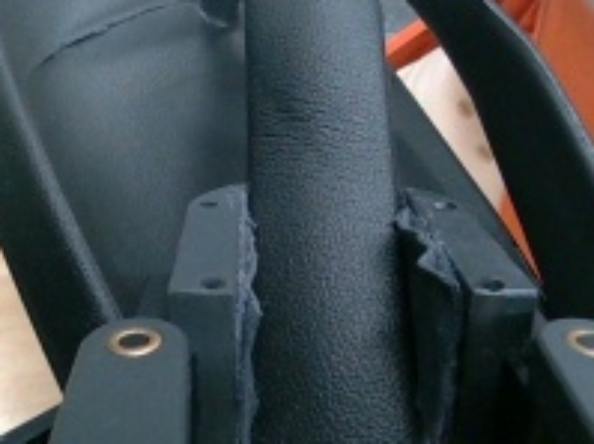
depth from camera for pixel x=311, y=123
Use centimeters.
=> 11.0
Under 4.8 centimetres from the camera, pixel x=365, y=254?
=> Nope.
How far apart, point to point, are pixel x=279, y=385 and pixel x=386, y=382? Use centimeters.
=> 1.5
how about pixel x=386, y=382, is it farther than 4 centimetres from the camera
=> Yep.
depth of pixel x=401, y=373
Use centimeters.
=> 9.1
